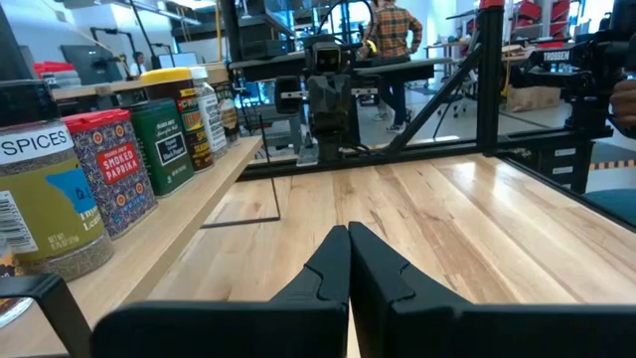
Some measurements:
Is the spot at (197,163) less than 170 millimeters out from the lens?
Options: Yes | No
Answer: No
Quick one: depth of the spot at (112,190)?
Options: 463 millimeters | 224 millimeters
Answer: 224 millimeters
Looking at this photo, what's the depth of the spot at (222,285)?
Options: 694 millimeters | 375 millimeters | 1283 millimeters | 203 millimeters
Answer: 375 millimeters
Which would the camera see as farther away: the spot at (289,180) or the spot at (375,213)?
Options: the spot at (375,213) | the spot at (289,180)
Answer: the spot at (289,180)
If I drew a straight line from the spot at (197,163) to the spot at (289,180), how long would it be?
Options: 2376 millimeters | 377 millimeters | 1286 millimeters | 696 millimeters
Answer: 377 millimeters
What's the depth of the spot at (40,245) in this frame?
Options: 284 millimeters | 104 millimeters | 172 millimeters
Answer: 172 millimeters
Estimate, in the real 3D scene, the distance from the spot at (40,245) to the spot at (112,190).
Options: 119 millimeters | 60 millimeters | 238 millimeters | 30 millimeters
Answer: 60 millimeters
